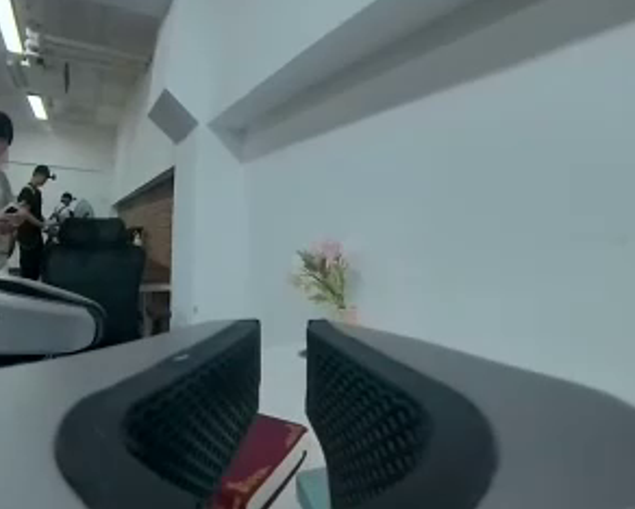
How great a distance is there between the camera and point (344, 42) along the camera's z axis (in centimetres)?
64.0

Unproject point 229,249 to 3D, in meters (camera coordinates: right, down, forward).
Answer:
(-0.355, -0.014, 1.321)

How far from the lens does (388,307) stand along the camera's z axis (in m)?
0.77

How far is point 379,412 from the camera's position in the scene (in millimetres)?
85

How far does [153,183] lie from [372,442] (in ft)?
9.57

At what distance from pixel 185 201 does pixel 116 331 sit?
0.74 metres

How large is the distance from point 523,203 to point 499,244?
8.3cm

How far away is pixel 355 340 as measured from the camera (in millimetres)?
105

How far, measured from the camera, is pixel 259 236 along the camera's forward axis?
4.023 ft

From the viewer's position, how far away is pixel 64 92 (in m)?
3.59

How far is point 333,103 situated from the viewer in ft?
2.79

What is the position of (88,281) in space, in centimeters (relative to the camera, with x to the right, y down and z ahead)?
(-109.4, 19.0, 142.0)

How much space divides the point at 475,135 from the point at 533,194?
152 millimetres

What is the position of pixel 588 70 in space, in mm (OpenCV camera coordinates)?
(431, -248, 379)

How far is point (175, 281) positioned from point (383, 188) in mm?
1153

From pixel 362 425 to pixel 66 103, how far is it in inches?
233.57

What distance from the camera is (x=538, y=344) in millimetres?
512

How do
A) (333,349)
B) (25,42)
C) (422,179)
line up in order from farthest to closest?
(25,42) → (422,179) → (333,349)

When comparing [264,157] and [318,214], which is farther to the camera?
[264,157]

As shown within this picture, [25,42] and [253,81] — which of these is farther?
[25,42]

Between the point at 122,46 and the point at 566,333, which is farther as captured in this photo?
the point at 122,46

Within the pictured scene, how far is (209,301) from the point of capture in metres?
1.30

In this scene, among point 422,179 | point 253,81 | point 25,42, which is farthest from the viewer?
point 25,42
